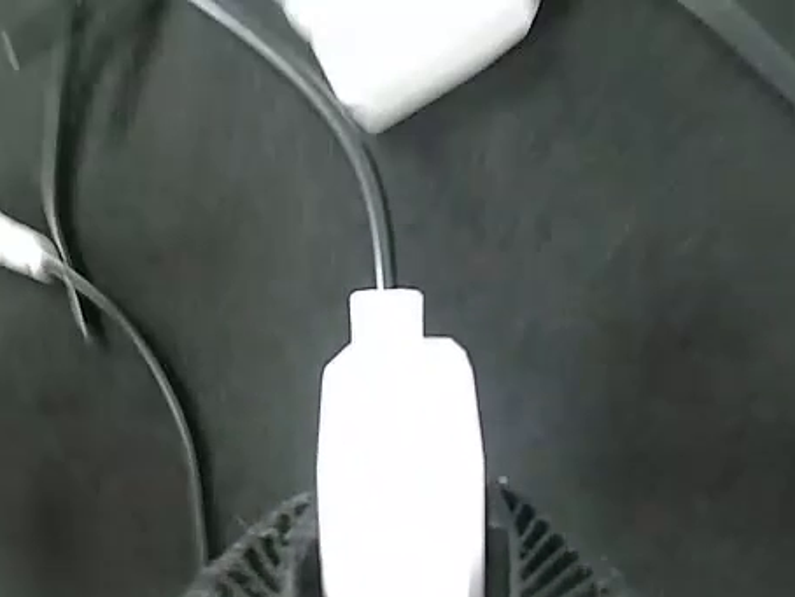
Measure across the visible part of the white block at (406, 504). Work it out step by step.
Physical size: about 2.4 cm
Opposite edges: (317, 504), (484, 504)
Apparent size = 484 - 317 = 167 px
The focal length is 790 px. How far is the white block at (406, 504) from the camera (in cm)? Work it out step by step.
Depth = focal length * physical size / apparent size = 790 * 2.4 / 167 = 11.4 cm
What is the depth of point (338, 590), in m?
0.114
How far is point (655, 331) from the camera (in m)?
0.181
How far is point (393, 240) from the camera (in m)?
0.195
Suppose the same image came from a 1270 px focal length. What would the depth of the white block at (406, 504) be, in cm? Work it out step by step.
Depth = focal length * physical size / apparent size = 1270 * 2.4 / 167 = 18.3 cm
